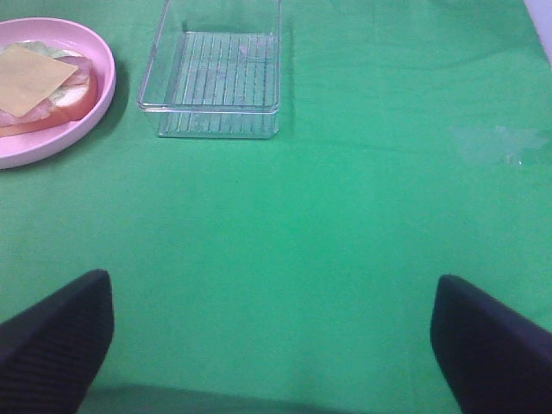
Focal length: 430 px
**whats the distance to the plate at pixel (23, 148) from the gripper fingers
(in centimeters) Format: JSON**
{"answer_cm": 38.7}

